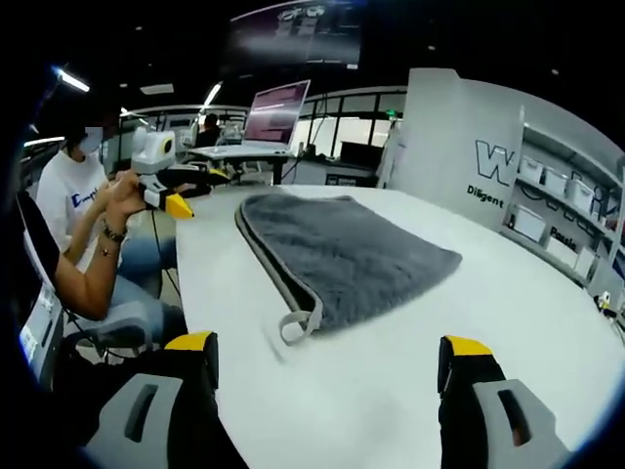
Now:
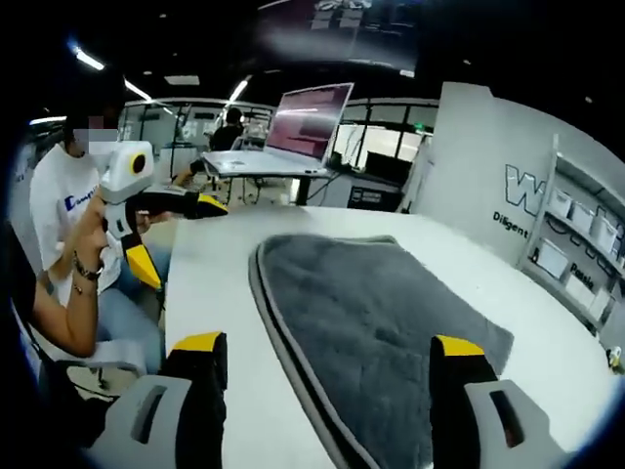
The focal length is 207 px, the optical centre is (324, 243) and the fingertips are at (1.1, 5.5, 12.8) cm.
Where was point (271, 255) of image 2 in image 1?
[251, 206]
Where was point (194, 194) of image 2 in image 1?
[206, 169]
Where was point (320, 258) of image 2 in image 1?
[292, 209]
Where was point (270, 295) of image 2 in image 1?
[254, 229]
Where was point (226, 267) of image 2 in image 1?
[219, 218]
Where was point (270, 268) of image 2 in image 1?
[251, 213]
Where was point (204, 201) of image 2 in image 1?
[214, 173]
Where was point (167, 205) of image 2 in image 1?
[186, 178]
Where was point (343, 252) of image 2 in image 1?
[310, 206]
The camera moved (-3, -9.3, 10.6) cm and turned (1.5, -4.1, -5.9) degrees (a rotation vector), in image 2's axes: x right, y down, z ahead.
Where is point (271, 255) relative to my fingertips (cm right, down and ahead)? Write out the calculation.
In image 1: (251, 206)
Lens distortion: small
Corrected for the turn = (251, 206) rotated by (-1.5, 4.1, 5.9) degrees = (271, 206)
Disparity in y = 206 - 255 = -49 px
Pixels from centre = 206 - 243 = -37 px
Depth = (focal length * move down - pixels from centre * move ahead) / disparity = (207 * (-9.3) - (-37) * 10.6) / (-49) = (-1925.1 - (-392.2)) / (-49) = -1532.9 / (-49) = 31.3 cm
Right of the camera: about -8.2 cm
Down from the camera: about 1.8 cm
From the fingertips = (right, down, depth) - fingertips = (-8.2, 1.8, 31.3) - (1.1, 5.5, 12.8) = (-9.3, -3.7, 18.5) cm
Between the fingers? no
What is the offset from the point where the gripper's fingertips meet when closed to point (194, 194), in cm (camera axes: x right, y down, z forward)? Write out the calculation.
In image 1: (206, 169)
Lens distortion: too large to triangulate
Depth: about 24.5 cm
Right of the camera: about -18.3 cm
Down from the camera: about -6.9 cm
From the fingertips = (right, down, depth) - fingertips = (-18.3, -6.9, 24.5) - (1.1, 5.5, 12.8) = (-19.4, -12.4, 11.7) cm
Between the fingers? no
